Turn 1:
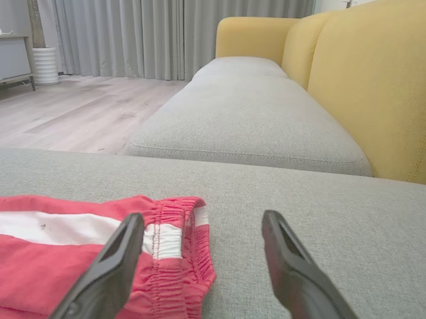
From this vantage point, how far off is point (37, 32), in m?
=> 3.108
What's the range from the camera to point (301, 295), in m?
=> 0.070
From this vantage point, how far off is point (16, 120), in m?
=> 1.988
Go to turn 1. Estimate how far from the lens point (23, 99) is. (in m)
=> 2.552
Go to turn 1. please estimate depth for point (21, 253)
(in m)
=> 0.194
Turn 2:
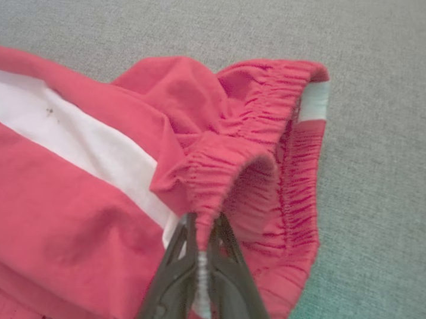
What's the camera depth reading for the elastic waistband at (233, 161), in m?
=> 0.096
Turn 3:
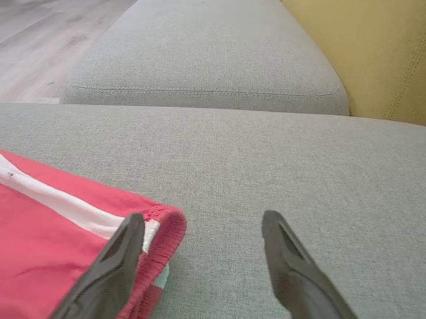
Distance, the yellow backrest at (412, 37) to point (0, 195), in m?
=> 0.579
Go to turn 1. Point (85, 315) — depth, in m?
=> 0.063
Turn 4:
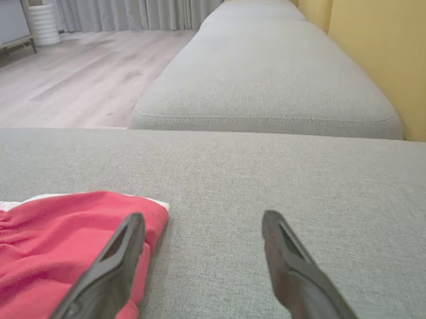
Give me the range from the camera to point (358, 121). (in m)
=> 0.561
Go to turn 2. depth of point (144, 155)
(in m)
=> 0.120
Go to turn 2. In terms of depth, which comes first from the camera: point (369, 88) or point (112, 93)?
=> point (112, 93)
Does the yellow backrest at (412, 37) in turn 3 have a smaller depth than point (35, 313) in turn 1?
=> No.
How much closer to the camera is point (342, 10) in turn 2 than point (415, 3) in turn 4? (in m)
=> 0.395
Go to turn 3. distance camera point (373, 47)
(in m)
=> 0.561
